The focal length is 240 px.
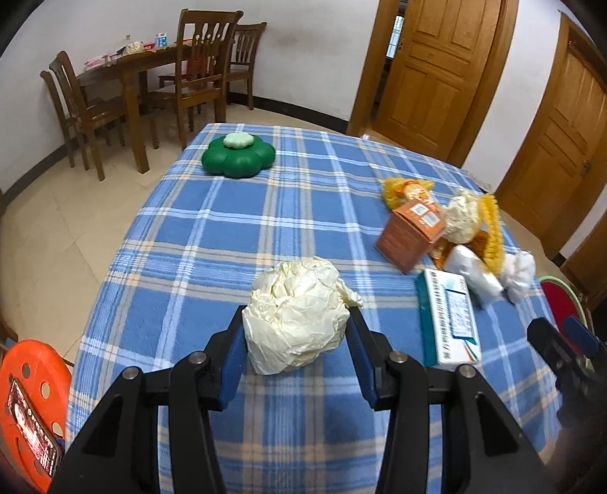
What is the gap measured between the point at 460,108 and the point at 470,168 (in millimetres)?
506

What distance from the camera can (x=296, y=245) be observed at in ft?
0.71

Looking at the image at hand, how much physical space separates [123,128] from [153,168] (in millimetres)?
994

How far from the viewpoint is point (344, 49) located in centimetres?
134.9

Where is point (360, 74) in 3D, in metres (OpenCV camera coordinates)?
(0.438, -1.321, 1.448)

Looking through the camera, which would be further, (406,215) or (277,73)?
(277,73)

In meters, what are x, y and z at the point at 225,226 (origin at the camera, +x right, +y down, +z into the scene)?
(-0.074, -0.020, 0.219)

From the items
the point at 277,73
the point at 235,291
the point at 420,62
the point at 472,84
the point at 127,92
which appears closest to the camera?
the point at 235,291

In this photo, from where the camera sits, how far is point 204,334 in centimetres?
15.0

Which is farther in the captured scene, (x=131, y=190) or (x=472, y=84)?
(x=472, y=84)

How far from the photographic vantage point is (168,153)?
1.35m

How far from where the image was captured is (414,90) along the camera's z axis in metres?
1.56

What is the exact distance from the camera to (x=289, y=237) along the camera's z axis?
222mm

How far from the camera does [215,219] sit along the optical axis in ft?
0.73

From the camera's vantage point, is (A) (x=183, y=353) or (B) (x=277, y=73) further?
(B) (x=277, y=73)

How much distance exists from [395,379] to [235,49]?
2560mm

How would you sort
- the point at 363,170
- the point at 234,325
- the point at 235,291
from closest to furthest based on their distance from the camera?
the point at 234,325 < the point at 235,291 < the point at 363,170

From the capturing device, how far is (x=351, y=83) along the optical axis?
1.53m

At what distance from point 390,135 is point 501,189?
112.9 cm

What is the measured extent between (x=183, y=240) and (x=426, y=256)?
0.802 ft

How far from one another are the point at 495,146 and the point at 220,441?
203.7cm

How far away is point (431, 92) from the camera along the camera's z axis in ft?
4.83

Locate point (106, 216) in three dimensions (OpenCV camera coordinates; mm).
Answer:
(-1017, -163, 920)
